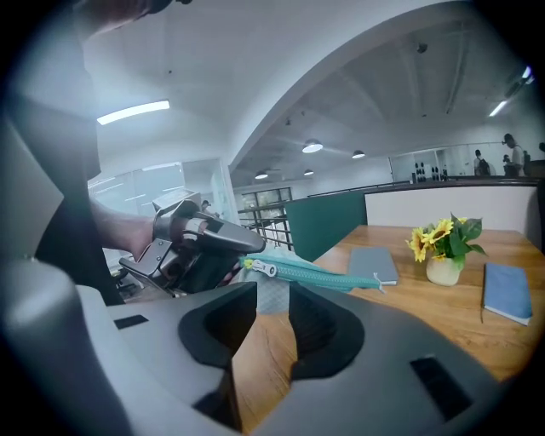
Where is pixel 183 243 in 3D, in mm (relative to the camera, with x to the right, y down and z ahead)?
(-120, 34, 149)

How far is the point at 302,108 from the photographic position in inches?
101.53

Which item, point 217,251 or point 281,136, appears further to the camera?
point 281,136

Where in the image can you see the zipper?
[315,272]

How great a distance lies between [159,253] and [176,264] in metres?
0.024

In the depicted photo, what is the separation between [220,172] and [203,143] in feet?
2.646

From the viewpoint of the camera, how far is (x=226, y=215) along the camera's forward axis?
3375 mm

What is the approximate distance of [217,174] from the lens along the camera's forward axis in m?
3.052

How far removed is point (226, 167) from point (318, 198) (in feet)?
8.684

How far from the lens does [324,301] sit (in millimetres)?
66

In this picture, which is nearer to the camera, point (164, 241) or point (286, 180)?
point (164, 241)

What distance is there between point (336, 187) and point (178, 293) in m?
5.938

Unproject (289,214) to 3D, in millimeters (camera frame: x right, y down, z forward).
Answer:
(151, -42, 1198)

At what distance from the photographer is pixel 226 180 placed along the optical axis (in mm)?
2923

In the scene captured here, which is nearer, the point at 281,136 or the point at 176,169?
the point at 176,169

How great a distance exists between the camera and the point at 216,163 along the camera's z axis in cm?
290.4

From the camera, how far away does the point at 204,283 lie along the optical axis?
0.144m

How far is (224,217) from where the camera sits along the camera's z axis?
3503mm
